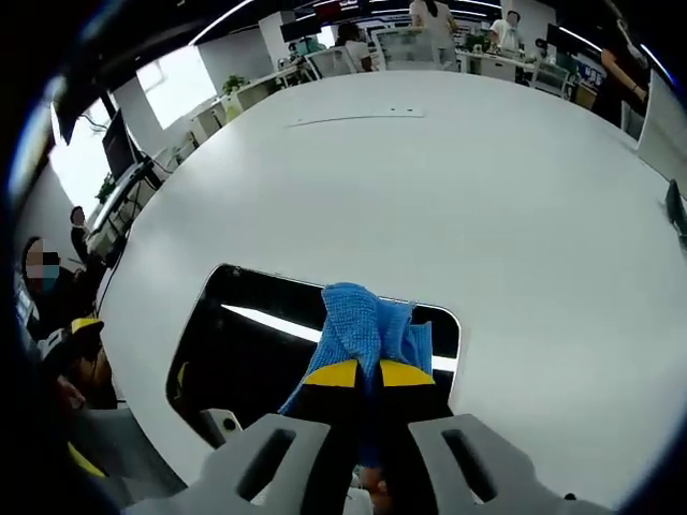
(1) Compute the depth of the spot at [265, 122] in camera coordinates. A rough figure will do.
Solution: 51 centimeters.
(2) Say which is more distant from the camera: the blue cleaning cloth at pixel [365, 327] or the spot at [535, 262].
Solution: The spot at [535, 262].
